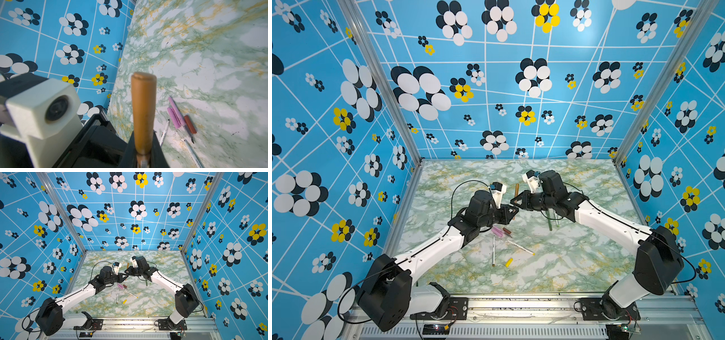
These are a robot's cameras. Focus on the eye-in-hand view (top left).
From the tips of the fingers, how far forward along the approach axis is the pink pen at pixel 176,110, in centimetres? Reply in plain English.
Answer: The approach-axis offset between the TCP and the pink pen at pixel 176,110 is 14 centimetres.
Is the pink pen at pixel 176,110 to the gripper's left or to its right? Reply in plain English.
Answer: The side of the gripper that the pink pen at pixel 176,110 is on is the right.
